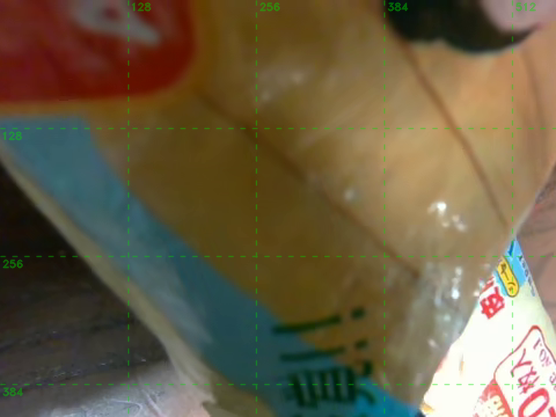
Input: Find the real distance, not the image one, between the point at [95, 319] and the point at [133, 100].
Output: 4.6 centimeters.
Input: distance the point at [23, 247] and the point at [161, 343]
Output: 3.6 centimeters.
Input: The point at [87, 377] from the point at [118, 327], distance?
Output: 1.1 centimeters.
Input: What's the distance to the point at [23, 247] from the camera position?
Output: 7.3 centimeters.
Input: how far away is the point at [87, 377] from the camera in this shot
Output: 8.3 centimeters.
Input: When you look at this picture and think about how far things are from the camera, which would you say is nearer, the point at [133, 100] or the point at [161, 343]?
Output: The point at [133, 100].
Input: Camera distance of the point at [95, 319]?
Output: 8.2 centimeters.
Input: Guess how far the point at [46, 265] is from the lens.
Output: 7.5 centimeters.
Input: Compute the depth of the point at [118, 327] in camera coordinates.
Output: 8.5 centimeters.
